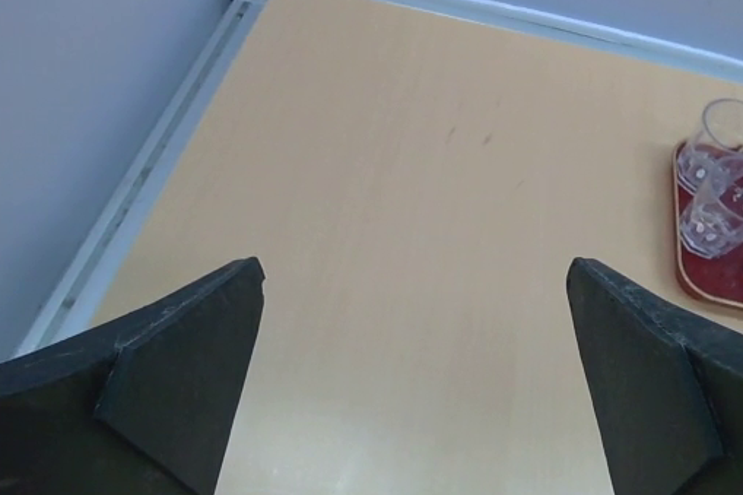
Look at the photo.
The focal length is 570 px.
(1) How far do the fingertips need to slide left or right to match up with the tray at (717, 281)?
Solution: 0.237 meters right
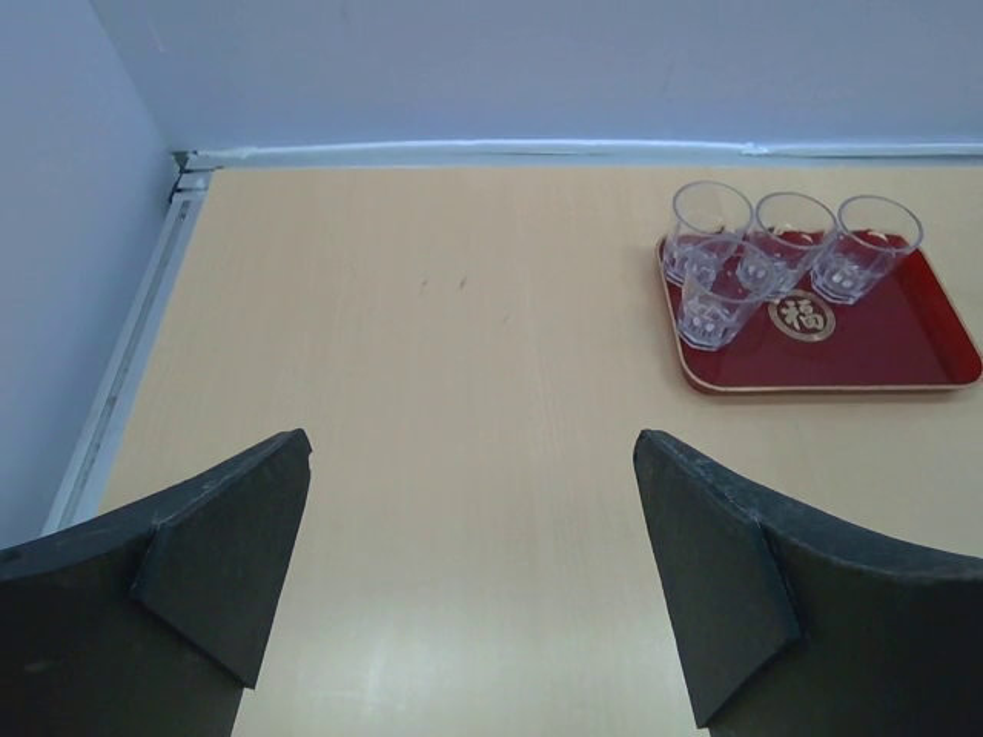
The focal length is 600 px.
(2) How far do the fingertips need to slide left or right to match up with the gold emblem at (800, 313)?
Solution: 0.265 meters right
